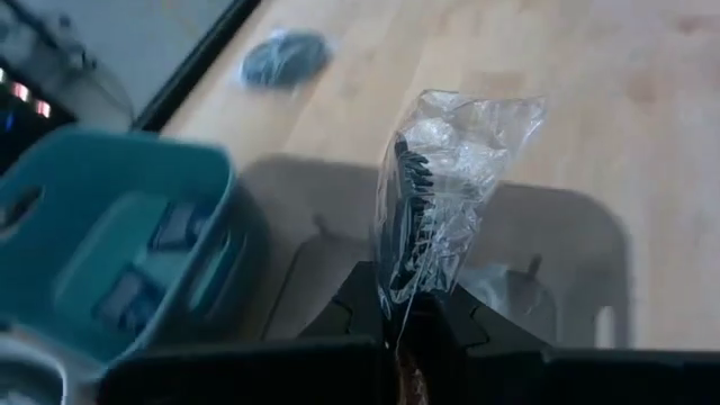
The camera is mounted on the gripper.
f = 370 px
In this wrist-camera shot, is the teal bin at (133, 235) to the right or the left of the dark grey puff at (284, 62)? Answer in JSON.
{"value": "left"}
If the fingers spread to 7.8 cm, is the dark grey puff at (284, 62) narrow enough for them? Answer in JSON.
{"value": true}
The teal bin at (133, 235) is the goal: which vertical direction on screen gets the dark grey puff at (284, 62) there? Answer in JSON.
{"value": "down"}
